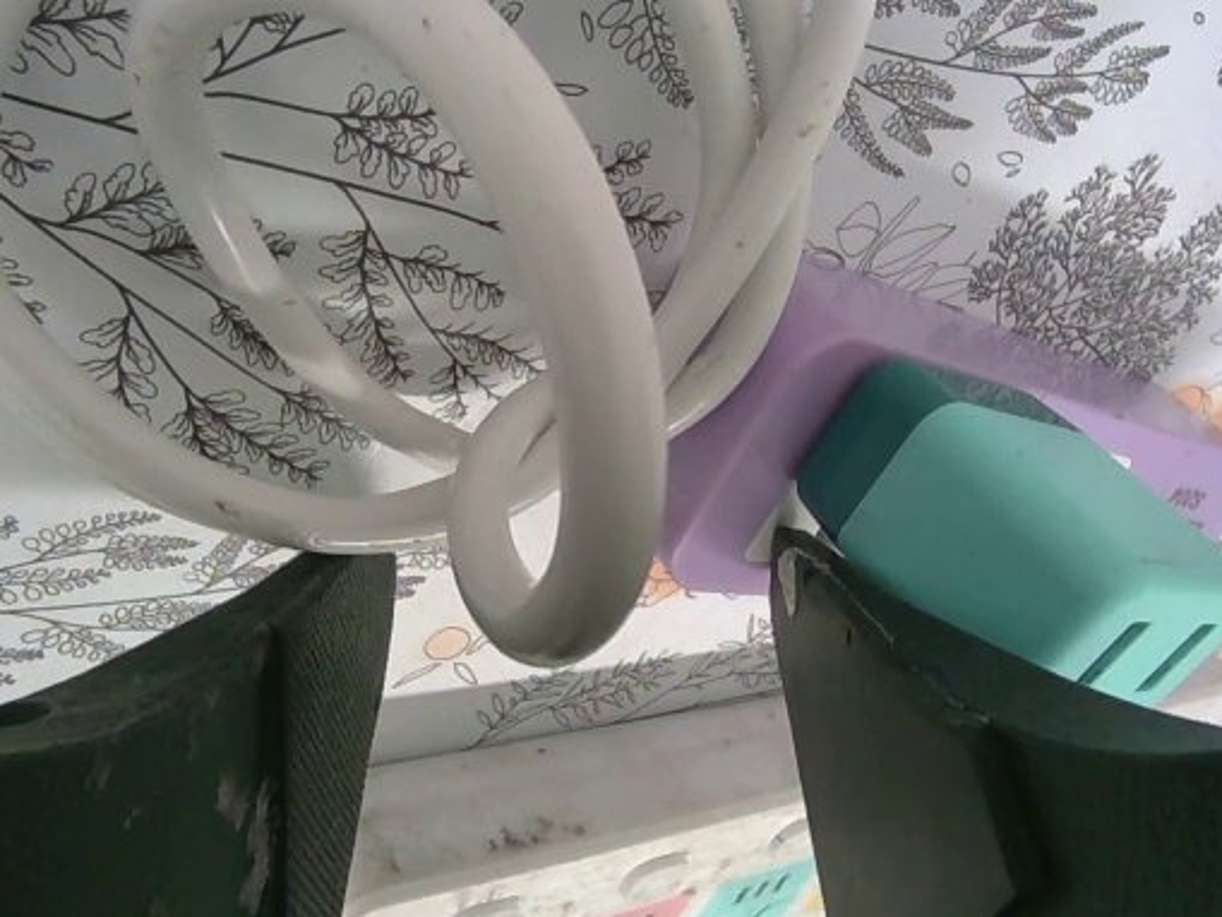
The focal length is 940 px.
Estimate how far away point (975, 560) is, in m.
0.110
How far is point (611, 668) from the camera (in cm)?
20.9
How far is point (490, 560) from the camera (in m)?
0.097
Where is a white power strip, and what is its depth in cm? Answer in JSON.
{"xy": [611, 860], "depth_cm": 19.6}
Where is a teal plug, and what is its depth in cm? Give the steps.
Position in the image: (951, 488)
Edge pixels: (842, 406), (1194, 665)
Size in the image = sqrt((1194 - 842)^2 + (665 - 406)^2) = 437 px
Physical size ≈ 5.5 cm
Distance from the camera = focal length * physical size / size in the image = 940 * 5.5 / 437 = 11.8 cm
